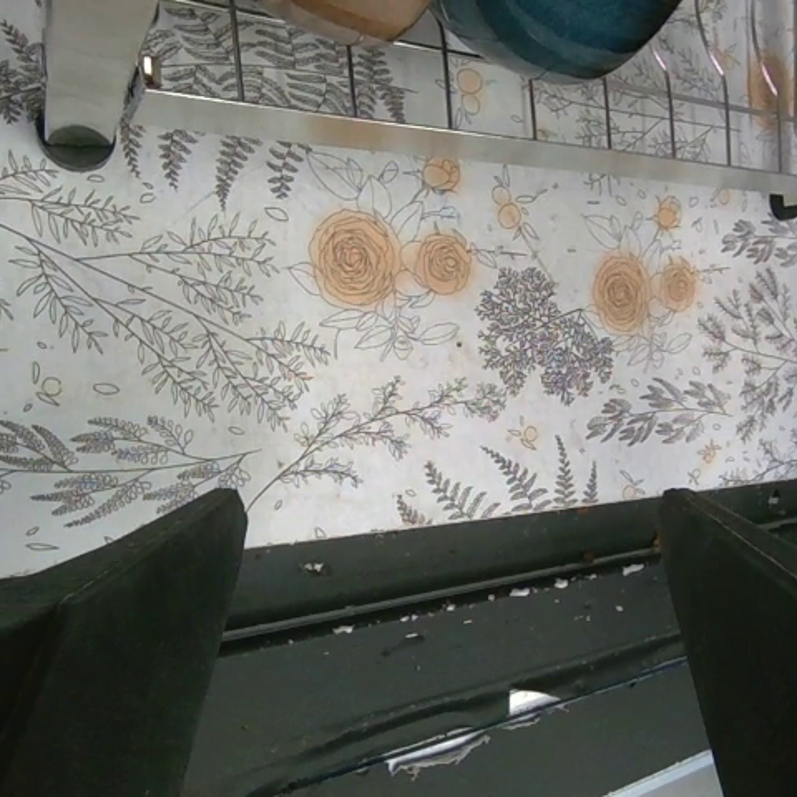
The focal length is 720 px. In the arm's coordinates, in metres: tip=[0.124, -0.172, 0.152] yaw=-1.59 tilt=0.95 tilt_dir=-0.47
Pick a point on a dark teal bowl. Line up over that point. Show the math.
Dark teal bowl: pixel (557, 40)
Spot straight below the gripper: (257, 437)
Gap right in the image ≈ 0.063 m
Gap up in the image ≈ 0.125 m
Image right, in the arm's axes = (cos(yaw), sin(yaw)) = (cos(-1.59), sin(-1.59)) = (-0.019, -1.000)
Image up, in the arm's axes = (-sin(yaw), cos(yaw)) = (1.000, -0.019)
Move = gap right * image right + gap up * image up = 0.063 * (-0.019, -1.000) + 0.125 * (1.000, -0.019) = (0.124, -0.065) m
Target = tip + move = (0.124, -0.172) + (0.124, -0.065) = (0.248, -0.237) m
Length of the move = sqrt(0.124^2 + (-0.065)^2) = 0.140 m
Lined up before moving (within 0.02 m)? 0.140 >= 0.02, so no
